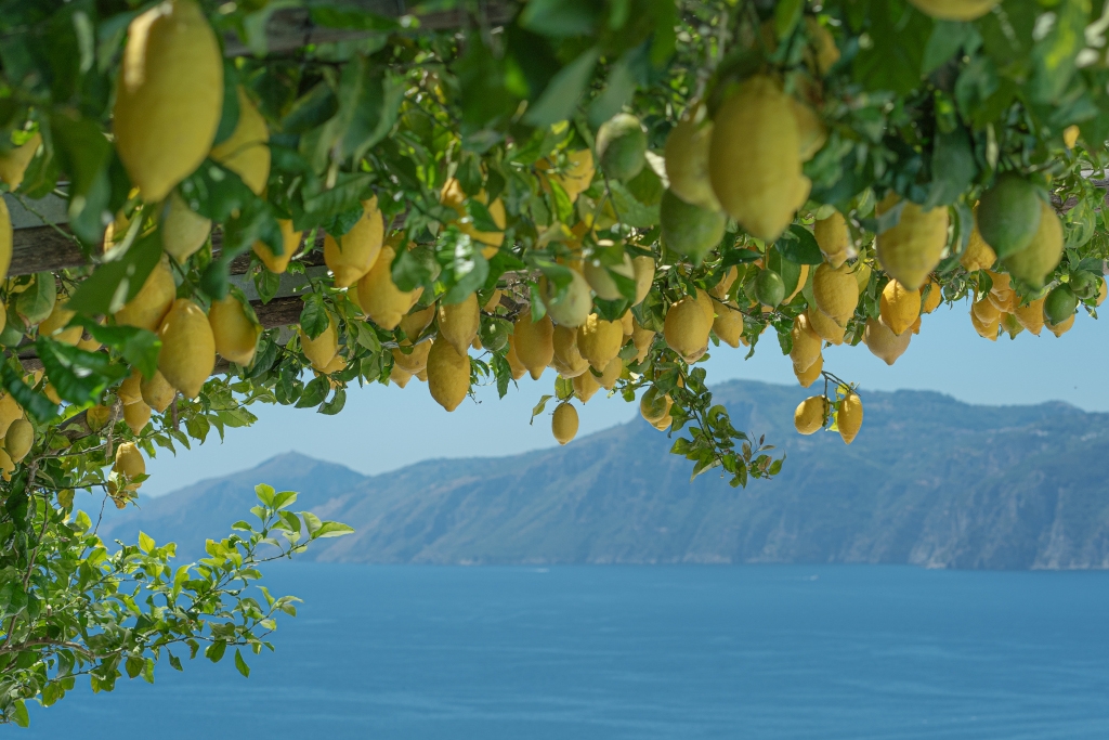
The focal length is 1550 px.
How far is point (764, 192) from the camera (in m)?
1.072
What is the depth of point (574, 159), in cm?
148.2
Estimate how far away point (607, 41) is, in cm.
102.7
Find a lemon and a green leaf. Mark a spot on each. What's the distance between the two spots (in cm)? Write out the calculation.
Lemon: at (757, 157), depth ≈ 107.0 cm
Green leaf: at (118, 277), depth ≈ 114.9 cm
Gap across the image ≈ 46.9 cm
Depth gap = 114.9 − 107.0 = 7.9 cm
Distance = √(gap across the image² + depth gap²) = √(46.9² + 7.9²) = 47.6 cm
